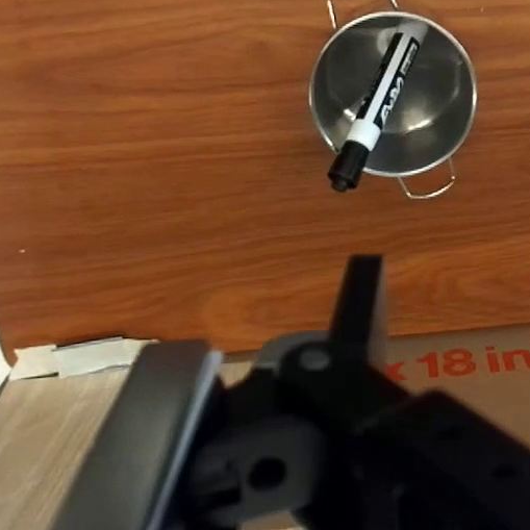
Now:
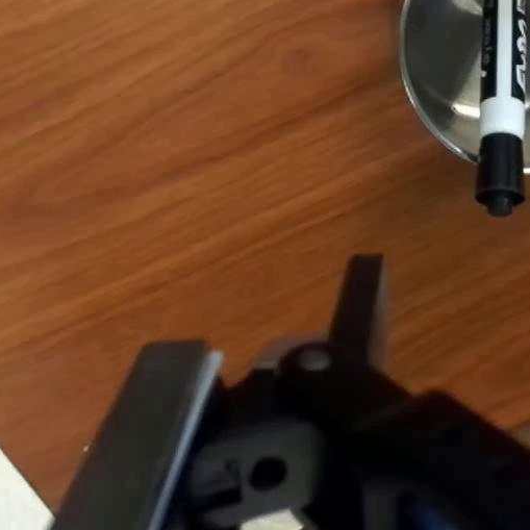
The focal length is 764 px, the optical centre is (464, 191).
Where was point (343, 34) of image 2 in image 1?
[292, 42]
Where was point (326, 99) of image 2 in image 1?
[267, 79]
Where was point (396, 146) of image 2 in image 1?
[301, 125]
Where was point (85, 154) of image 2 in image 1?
[95, 57]
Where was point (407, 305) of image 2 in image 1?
[276, 233]
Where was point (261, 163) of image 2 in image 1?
[210, 105]
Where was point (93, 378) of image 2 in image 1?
[44, 205]
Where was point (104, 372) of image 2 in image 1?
[54, 204]
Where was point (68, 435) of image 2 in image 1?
[13, 238]
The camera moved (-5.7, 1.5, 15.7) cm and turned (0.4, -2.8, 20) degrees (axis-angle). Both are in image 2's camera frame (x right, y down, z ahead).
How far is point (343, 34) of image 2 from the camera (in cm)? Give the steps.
Same point in image 1: (292, 42)
Lens distortion: small
Without the rotation = (292, 42) rotated by (-0.4, 2.8, -20) degrees = (291, 110)
Parallax in y = 110 - 34 = 76 px
Pixels from centre = 110 - 191 = -81 px
Depth = (focal length * move down - pixels from centre * move ahead) / parallax = (764 * 1.5 - (-81) * 15.7) / 76 = (1146 - (-1271.7)) / 76 = 2417.7 / 76 = 31.8 cm
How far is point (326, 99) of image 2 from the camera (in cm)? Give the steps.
Same point in image 1: (267, 79)
Lens distortion: small
Without the rotation = (267, 79) rotated by (-0.4, 2.8, -20) degrees = (281, 152)
Parallax in y = 152 - 99 = 53 px
Pixels from centre = 152 - 191 = -39 px
Depth = (focal length * move down - pixels from centre * move ahead) / parallax = (764 * 1.5 - (-39) * 15.7) / 53 = (1146 - (-612.3)) / 53 = 1758.3 / 53 = 33.2 cm
